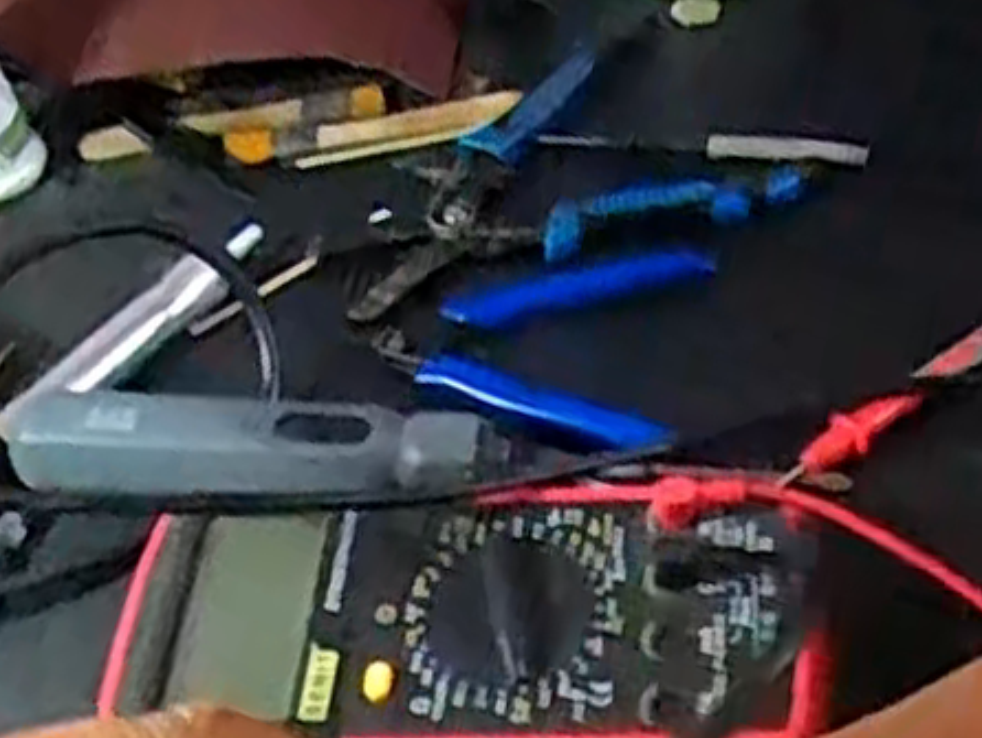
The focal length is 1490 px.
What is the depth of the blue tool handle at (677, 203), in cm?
53.6
